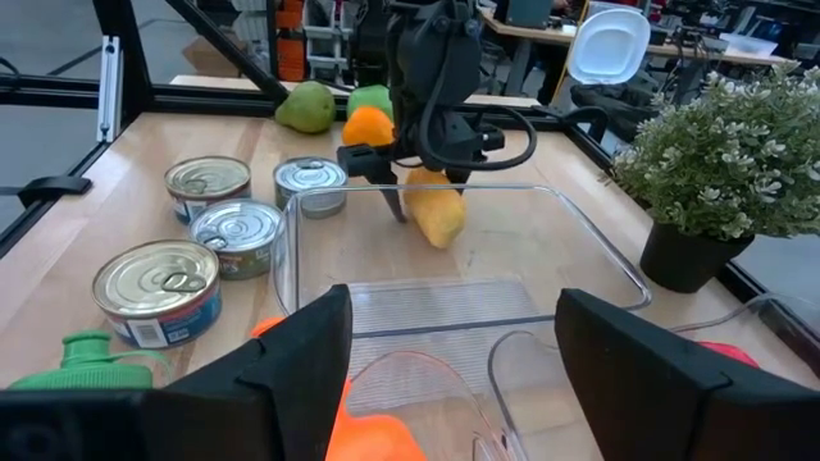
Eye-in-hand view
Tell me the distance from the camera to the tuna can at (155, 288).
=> 30.6 centimeters.
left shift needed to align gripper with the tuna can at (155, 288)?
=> Yes.
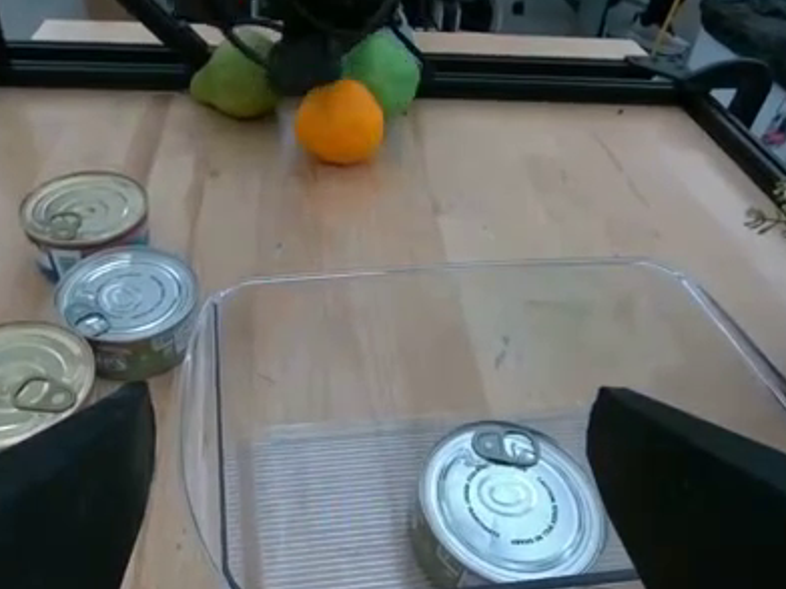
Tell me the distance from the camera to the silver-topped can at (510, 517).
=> 28.5 centimeters.
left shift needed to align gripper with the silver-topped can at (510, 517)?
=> No.
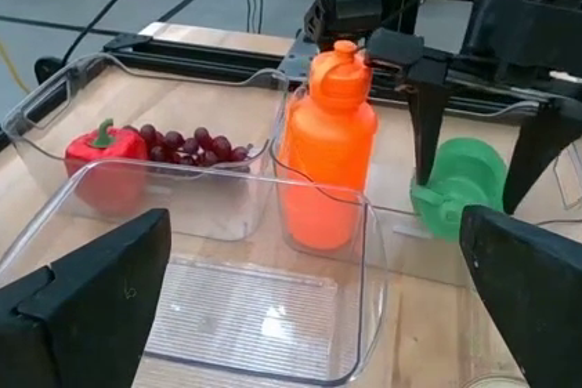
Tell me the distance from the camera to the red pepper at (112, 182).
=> 40.4 centimeters.
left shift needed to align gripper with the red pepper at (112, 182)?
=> Yes.
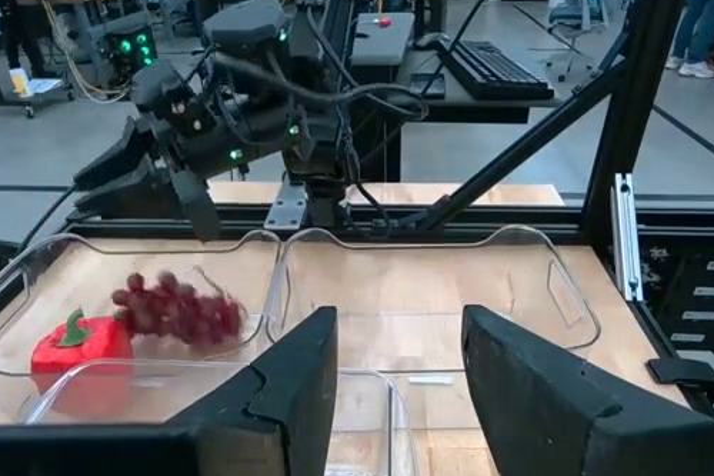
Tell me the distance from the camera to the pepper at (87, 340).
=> 38.6 centimeters.
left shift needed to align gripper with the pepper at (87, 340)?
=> Yes.
